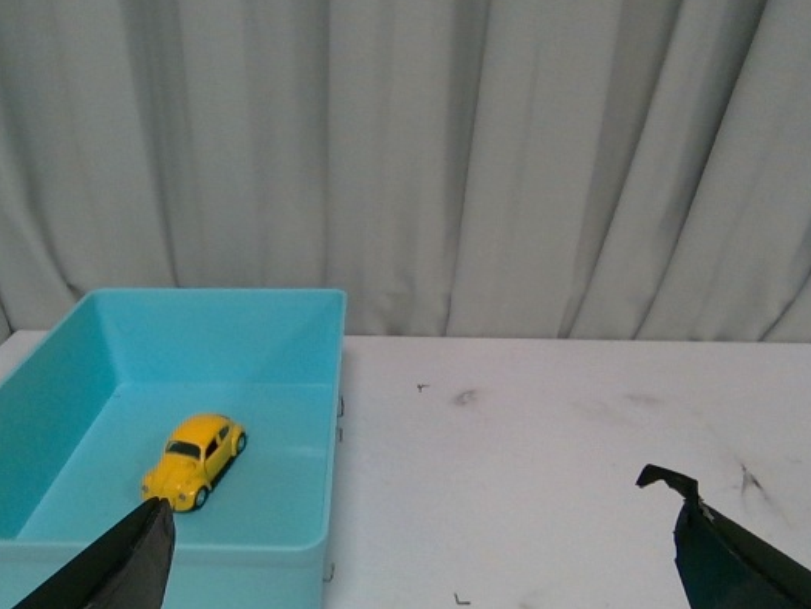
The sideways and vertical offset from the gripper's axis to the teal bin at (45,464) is 25 centimeters to the left and 23 centimeters down.
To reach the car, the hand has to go left.
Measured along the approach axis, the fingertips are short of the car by 29 centimeters.
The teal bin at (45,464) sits 47 centimeters from the camera.
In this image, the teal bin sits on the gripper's left.
